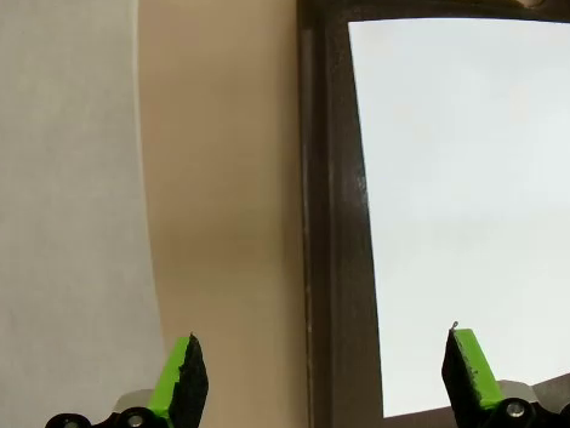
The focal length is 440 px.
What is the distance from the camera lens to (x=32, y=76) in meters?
0.310

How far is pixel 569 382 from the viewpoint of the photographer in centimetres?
31.6

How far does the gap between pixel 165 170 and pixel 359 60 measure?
152mm

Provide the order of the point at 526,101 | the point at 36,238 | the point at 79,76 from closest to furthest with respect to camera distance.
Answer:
the point at 526,101 → the point at 79,76 → the point at 36,238

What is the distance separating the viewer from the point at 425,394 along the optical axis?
0.316 m

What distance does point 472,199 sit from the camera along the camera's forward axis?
0.291 meters

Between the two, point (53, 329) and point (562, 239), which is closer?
point (562, 239)

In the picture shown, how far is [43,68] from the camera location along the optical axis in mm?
309

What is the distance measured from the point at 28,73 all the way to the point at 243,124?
0.196m

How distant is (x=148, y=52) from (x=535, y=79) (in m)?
0.280

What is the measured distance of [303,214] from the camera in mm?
272

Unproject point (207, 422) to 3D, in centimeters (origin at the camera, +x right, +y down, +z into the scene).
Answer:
(-6.5, 17.1, 32.9)

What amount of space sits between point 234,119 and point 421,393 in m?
0.252

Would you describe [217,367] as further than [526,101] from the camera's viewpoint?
Yes

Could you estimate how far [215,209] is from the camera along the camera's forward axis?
0.302 meters

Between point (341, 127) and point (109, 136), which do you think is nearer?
point (341, 127)

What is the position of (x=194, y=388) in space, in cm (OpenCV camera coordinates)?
(-2.8, 5.3, 12.6)

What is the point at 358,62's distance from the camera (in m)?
0.276

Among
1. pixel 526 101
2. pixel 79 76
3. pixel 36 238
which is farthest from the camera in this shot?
pixel 36 238

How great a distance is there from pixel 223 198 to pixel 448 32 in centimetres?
19.5

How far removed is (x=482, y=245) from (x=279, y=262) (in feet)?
0.485

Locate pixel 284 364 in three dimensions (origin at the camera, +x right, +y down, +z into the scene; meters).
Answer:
(-0.001, 0.114, 0.320)

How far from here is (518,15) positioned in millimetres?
265
